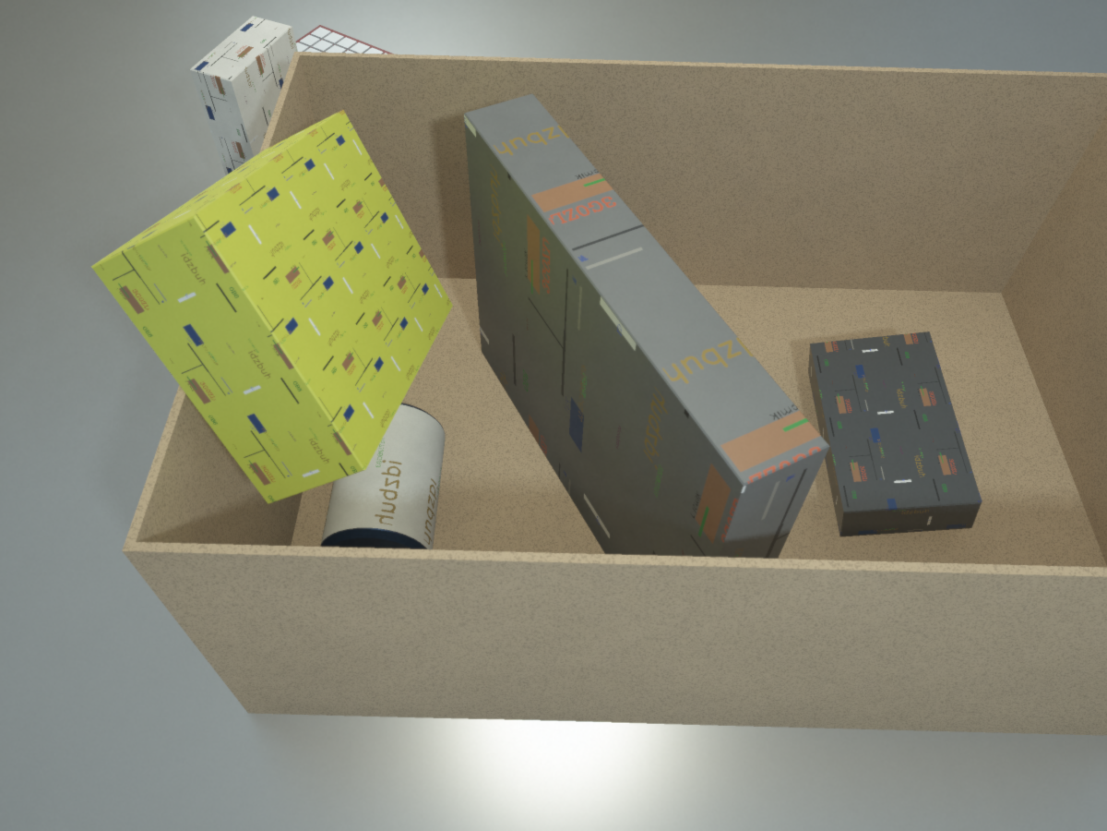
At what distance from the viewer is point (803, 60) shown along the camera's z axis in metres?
1.04

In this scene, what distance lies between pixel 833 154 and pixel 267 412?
48.5 cm

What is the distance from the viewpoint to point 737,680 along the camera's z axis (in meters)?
0.51

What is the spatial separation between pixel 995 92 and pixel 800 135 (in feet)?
0.45

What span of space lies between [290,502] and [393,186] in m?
0.27

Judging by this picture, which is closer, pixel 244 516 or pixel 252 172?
pixel 252 172

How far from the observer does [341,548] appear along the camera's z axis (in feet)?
1.32

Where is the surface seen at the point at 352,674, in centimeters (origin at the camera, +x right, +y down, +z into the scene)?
(-11.6, 15.0, 51.8)

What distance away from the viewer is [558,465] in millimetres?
672

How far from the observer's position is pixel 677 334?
1.513ft

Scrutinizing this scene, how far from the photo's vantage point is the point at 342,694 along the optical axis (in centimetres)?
54.6

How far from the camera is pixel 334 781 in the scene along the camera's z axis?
55.3 cm

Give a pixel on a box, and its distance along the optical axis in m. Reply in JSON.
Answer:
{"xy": [891, 437], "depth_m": 0.659}

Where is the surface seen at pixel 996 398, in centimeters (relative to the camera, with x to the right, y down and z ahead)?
(36.6, -1.4, 73.9)

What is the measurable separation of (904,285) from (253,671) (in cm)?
62.8

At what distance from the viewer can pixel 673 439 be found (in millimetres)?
459

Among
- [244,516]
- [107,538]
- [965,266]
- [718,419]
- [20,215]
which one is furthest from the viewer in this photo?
[20,215]

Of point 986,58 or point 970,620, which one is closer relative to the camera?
point 970,620
